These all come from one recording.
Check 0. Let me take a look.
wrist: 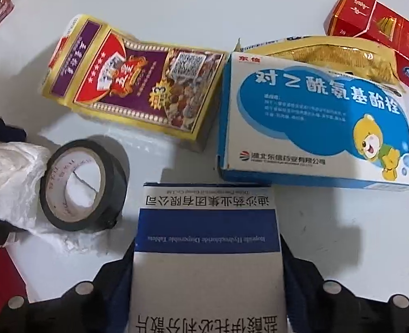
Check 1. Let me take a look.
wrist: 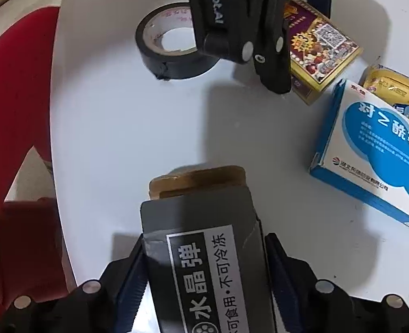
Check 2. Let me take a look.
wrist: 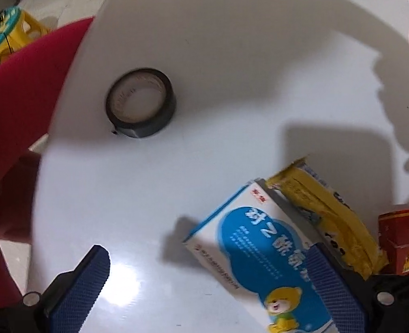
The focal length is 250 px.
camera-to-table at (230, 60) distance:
0.20 m
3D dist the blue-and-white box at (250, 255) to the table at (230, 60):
0.16 m
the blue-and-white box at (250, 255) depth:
0.14 m
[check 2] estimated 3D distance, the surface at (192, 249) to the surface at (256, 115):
0.11 m
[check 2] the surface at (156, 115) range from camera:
0.17 m
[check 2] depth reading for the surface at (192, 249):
0.15 m
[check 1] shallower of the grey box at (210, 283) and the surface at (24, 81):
the grey box at (210, 283)
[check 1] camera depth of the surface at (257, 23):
0.07 m
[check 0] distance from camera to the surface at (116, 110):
0.13 m
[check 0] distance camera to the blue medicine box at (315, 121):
0.10 m
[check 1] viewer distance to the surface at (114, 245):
0.13 m
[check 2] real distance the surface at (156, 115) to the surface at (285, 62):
0.12 m
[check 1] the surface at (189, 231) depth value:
0.10 m
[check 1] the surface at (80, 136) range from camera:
0.14 m
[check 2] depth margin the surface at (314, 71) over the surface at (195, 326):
0.04 m
